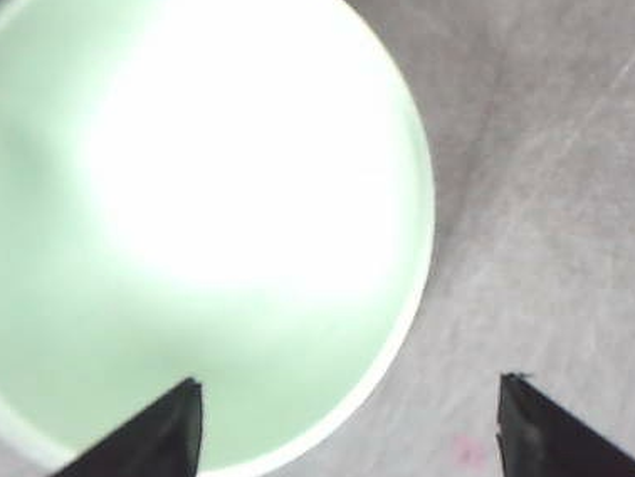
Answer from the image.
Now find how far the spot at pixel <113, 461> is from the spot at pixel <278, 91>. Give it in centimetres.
15.1 centimetres

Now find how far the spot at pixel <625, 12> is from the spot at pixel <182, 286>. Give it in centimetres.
15.6 centimetres

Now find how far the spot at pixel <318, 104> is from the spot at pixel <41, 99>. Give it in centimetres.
8.2 centimetres

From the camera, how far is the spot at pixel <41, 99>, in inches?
9.0 inches

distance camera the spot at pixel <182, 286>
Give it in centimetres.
24.3 centimetres

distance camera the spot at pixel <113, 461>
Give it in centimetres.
9.7 centimetres

